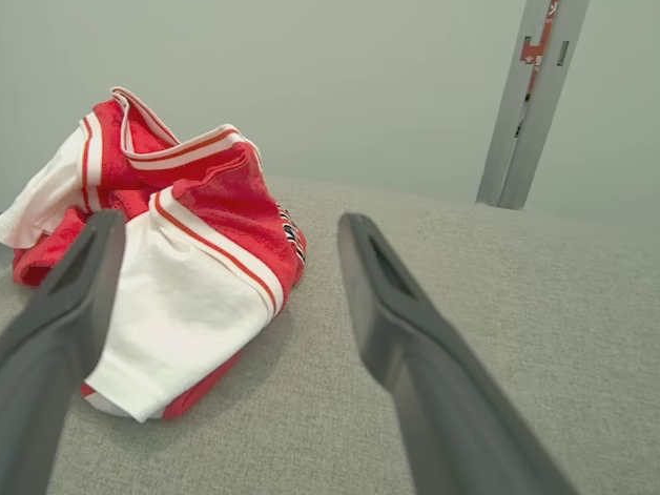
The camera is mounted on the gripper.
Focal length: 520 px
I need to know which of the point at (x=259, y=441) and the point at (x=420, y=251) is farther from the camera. point at (x=420, y=251)
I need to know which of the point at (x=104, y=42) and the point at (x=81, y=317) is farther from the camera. point at (x=104, y=42)
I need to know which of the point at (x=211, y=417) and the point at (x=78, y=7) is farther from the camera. point at (x=78, y=7)
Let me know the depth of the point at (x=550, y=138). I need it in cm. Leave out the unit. 84.7
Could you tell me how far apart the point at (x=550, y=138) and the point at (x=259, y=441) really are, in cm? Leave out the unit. 73.1
